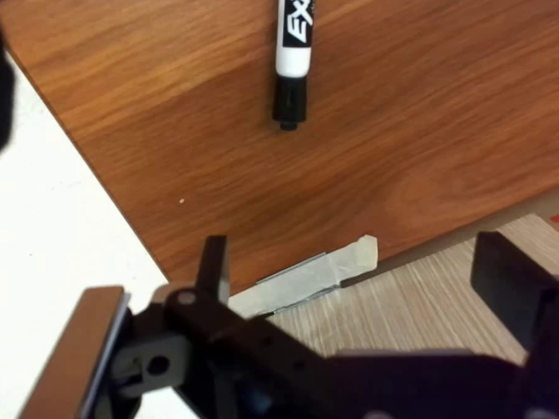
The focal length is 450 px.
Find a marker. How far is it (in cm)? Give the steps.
Position in the image: (296, 35)
Edge pixels: (275, 50), (311, 53)
Span in the image = √((311 - 275)² + (53 - 50)²) = 36 px
Real span ≈ 1.7 cm
Depth = focal length × real span / span in the image = 450 × 1.7 / 36 = 21.2 cm
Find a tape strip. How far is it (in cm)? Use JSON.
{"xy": [305, 279], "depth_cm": 28.7}
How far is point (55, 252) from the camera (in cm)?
110.8
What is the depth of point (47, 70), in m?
0.223
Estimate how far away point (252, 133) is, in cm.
24.6
